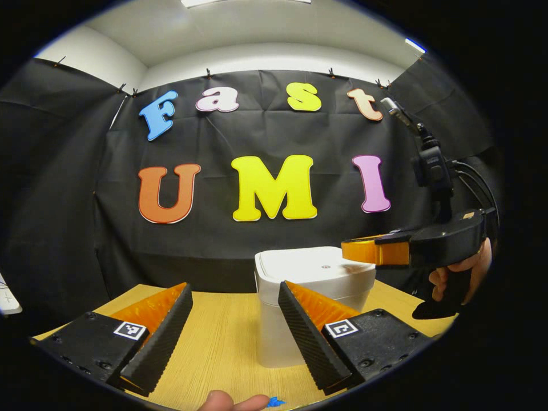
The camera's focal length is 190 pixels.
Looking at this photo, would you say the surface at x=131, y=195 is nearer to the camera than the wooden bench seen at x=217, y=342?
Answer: No.
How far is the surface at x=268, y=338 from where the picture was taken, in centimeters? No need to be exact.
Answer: The camera is 21 centimeters from the surface at x=268, y=338.
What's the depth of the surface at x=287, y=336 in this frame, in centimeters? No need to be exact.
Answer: Somewhere near 20 centimeters.
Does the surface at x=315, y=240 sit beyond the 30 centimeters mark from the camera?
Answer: Yes.
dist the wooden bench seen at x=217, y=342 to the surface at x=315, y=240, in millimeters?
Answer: About 524 millimeters apart.
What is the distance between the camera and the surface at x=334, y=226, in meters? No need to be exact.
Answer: About 0.70 meters.
